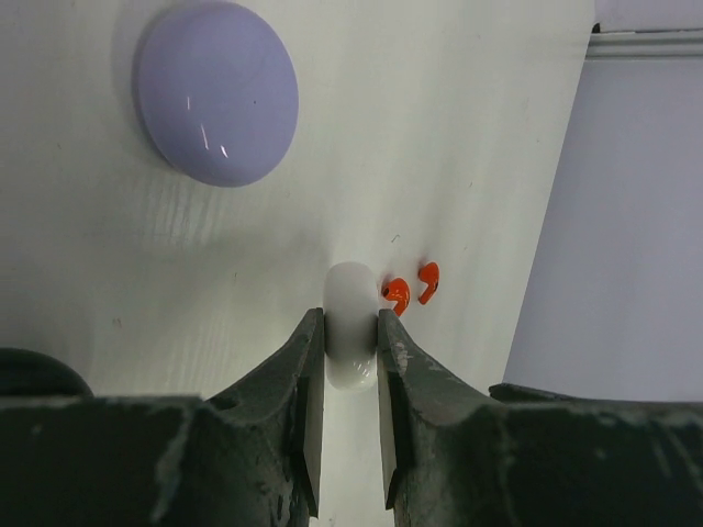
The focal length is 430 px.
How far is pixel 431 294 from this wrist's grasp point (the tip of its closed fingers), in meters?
0.162

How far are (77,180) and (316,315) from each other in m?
0.074

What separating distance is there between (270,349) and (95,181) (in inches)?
3.88

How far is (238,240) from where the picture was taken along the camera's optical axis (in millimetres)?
152

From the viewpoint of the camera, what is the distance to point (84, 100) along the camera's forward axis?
0.328 ft

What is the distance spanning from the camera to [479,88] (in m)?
0.314

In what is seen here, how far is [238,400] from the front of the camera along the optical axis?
3.00 inches

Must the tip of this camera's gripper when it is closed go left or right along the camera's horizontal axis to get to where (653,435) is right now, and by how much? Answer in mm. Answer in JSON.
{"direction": "right", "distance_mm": 25}

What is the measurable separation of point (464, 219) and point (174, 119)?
0.919 feet

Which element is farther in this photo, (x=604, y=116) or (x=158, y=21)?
(x=604, y=116)

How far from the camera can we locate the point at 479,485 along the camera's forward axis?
0.121 feet

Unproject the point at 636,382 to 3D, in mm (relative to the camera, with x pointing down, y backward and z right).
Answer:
(186, -656, 430)

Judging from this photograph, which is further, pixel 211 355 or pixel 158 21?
pixel 211 355

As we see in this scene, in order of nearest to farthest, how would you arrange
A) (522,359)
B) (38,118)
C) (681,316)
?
(38,118) < (681,316) < (522,359)

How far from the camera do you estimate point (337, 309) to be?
0.143 meters

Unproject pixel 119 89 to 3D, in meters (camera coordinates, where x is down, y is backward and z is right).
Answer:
(-0.043, -0.106, -0.060)

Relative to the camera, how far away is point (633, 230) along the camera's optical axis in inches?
26.23

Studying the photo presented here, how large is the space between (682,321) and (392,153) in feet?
2.064

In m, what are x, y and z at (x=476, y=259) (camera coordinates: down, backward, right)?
(-0.003, -0.408, 0.112)

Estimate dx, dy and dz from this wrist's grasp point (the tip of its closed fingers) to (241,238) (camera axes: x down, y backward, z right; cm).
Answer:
(-2.8, -0.3, -3.9)

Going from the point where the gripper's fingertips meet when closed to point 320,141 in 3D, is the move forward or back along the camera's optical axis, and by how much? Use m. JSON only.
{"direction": "forward", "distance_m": 0.027}

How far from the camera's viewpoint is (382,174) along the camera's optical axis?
0.225 meters

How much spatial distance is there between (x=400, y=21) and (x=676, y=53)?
0.665 metres

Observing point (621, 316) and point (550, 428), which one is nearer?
point (550, 428)

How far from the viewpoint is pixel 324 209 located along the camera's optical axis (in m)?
0.189

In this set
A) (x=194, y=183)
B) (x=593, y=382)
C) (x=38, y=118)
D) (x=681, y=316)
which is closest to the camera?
(x=38, y=118)

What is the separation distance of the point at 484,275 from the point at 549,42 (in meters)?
0.258
